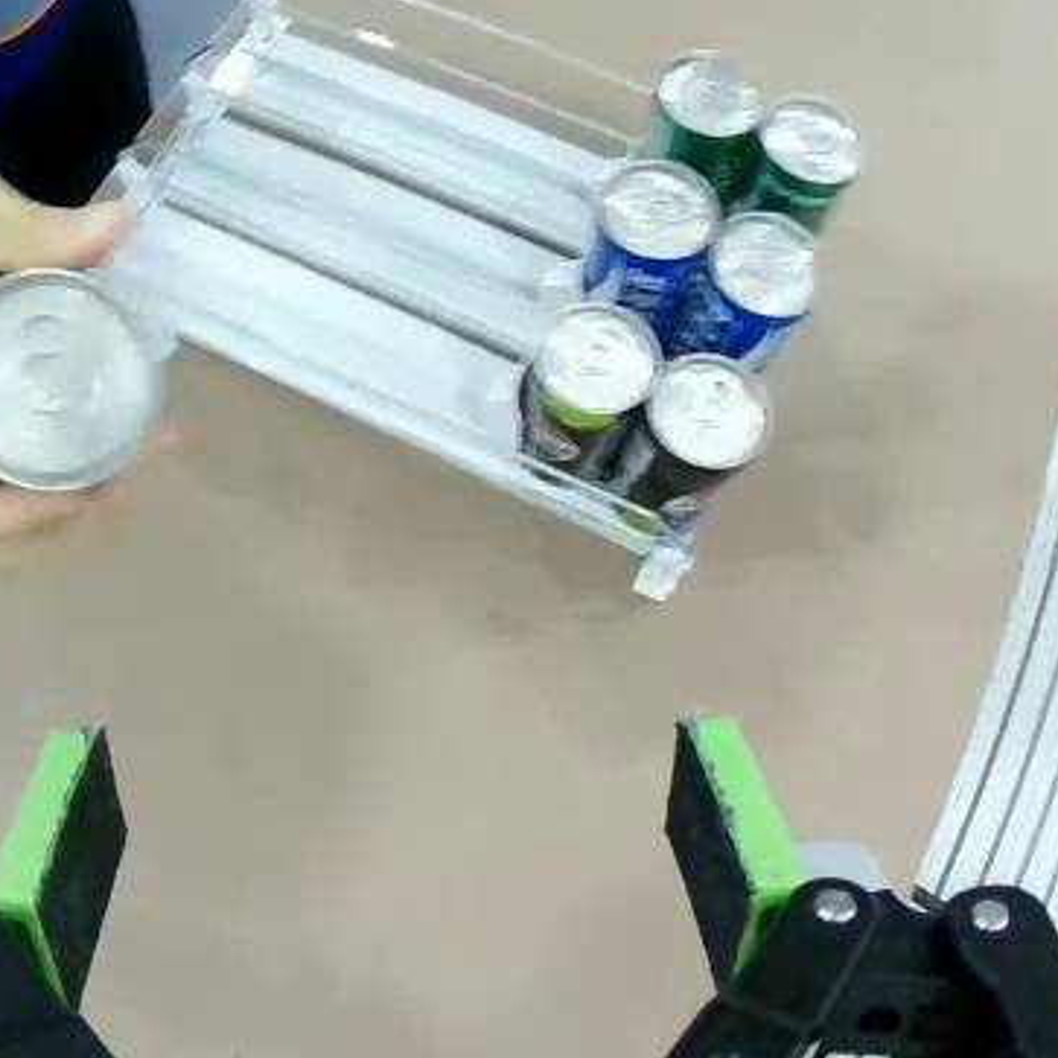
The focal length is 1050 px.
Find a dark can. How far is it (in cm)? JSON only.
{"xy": [753, 292], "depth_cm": 42.8}
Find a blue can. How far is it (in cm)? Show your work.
Location: (657, 211)
Edges: (600, 219), (697, 265)
Size in the image = √((697 - 600)² + (265 - 219)²) = 107 px
Physical size ≈ 4.7 cm
Distance from the camera = focal length × physical size / size in the image = 1050 × 4.7 / 107 = 46.1 cm
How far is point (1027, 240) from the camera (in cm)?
59.4
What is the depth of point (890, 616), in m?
0.52
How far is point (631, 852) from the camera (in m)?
0.48
